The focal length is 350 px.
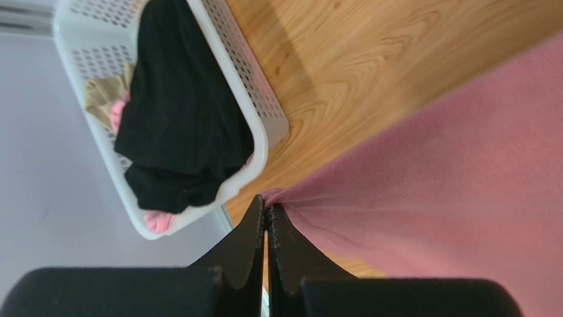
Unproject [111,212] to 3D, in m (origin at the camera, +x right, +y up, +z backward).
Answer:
(-0.233, -0.074, -0.472)

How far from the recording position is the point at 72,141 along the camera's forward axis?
1.559 ft

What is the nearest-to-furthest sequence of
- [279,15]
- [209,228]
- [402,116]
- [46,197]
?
[402,116]
[279,15]
[46,197]
[209,228]

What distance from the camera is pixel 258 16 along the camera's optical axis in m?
0.411

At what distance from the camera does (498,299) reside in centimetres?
3.3

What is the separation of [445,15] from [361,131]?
12.8 centimetres

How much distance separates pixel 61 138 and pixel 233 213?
0.844 ft

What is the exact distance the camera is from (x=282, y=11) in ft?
1.288

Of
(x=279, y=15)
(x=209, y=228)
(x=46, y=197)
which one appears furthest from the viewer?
(x=209, y=228)

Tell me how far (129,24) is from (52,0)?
0.354 feet

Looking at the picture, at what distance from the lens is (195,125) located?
359 mm

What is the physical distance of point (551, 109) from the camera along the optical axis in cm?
24.8

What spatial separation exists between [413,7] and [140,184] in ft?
1.132

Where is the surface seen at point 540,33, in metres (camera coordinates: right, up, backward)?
(0.196, 0.094, -0.272)

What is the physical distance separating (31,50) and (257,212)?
1.756 ft

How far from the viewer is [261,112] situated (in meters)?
0.348

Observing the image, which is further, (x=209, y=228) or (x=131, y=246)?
(x=209, y=228)

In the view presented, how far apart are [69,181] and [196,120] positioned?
0.224 m

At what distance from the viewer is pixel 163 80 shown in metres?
0.394

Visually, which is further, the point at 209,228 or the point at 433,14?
the point at 209,228

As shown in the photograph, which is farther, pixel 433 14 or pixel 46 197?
pixel 46 197

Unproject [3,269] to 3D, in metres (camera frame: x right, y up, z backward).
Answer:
(-0.298, -0.119, -0.361)

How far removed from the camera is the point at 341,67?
36.6cm
